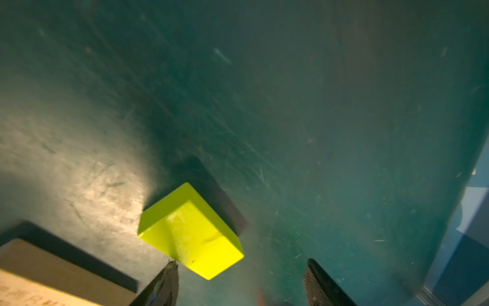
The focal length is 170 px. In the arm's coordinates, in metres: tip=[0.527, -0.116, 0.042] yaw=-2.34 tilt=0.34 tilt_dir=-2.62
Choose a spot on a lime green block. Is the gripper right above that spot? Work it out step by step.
Lime green block: at (182, 227)
Going straight down, the gripper lands at: (237, 238)
Gap right in the picture ≈ -0.028 m
Gap up in the picture ≈ 0.023 m
Picture right, in the arm's axes = (cos(yaw), sin(yaw)) = (cos(-2.34), sin(-2.34)) = (-0.696, -0.718)
Picture up, in the arm's axes = (-sin(yaw), cos(yaw)) = (0.718, -0.696)
Move = gap right × picture right + gap up × picture up = -0.028 × (-0.696, -0.718) + 0.023 × (0.718, -0.696) = (0.036, 0.004) m
Goal = tip + move = (0.527, -0.116) + (0.036, 0.004) = (0.563, -0.112) m
Distance to move = √(0.036² + 0.004²) = 0.036 m
Lined up (within 0.02 m)? 0.036 ≥ 0.02, so no
